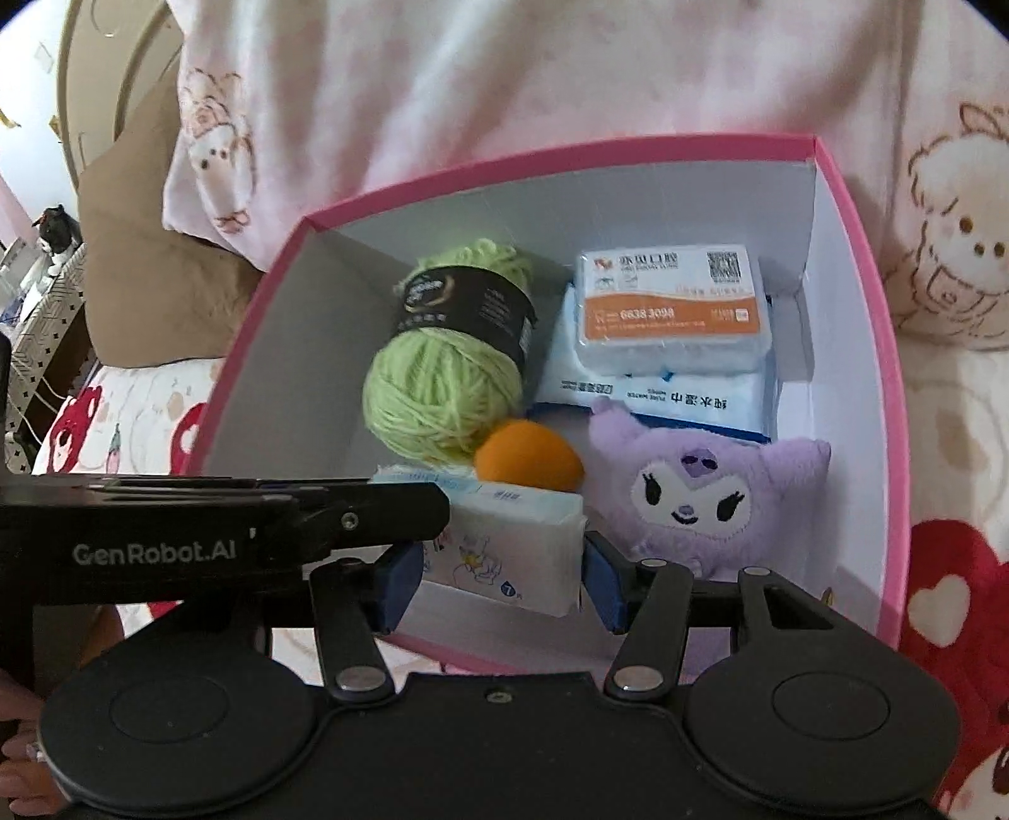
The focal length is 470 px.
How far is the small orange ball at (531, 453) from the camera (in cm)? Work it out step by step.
Real span ≈ 4.6 cm
Edge pixels: (481, 446), (580, 460)
Apparent span = √((580 − 481)² + (460 − 446)²) = 100 px
Distance from the camera = focal length × real span / apparent span = 470 × 4.6 / 100 = 21.6 cm
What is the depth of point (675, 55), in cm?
14.2
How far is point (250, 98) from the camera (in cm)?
20.8
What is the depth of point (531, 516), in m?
0.119
